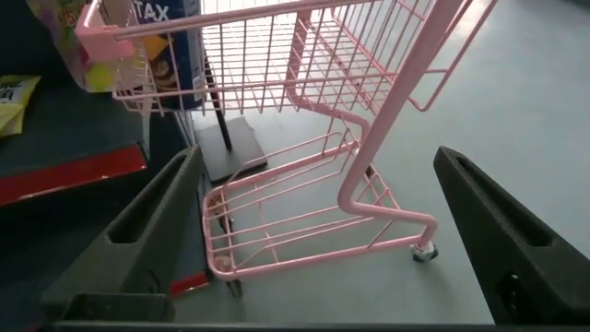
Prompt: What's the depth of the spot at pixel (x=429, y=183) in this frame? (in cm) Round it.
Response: About 112 centimetres

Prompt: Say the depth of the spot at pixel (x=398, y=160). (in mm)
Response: About 1186 millimetres

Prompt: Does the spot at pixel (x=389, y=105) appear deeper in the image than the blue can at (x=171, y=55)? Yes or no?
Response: Yes

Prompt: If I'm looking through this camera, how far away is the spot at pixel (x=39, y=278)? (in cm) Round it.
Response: About 76 centimetres

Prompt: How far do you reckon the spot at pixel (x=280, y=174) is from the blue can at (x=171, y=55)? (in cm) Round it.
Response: About 80 centimetres

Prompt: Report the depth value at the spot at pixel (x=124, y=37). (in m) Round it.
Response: About 0.29 metres

